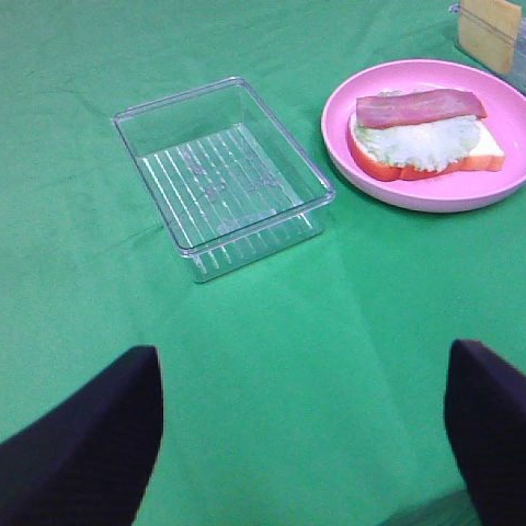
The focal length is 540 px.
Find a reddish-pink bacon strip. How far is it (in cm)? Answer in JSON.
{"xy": [424, 106], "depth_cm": 53.1}
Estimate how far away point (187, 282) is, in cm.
43.9
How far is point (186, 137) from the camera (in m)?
0.550
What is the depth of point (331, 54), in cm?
65.7
